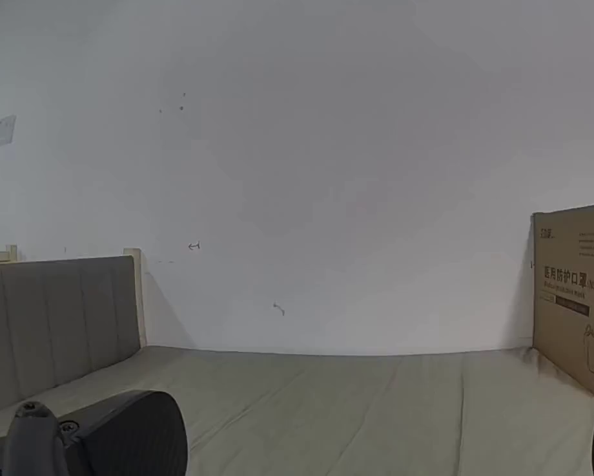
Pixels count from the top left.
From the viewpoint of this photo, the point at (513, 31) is 1.1 m away.
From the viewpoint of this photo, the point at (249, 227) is 1.3 m away.
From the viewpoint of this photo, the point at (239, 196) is 1.4 m away.
